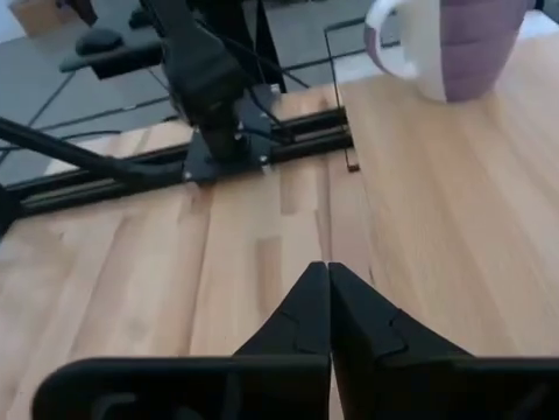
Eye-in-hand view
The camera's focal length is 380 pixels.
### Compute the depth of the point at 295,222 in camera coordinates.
44.8 centimetres

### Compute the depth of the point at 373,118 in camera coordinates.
30.3 centimetres

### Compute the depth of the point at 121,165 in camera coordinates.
54.3 centimetres

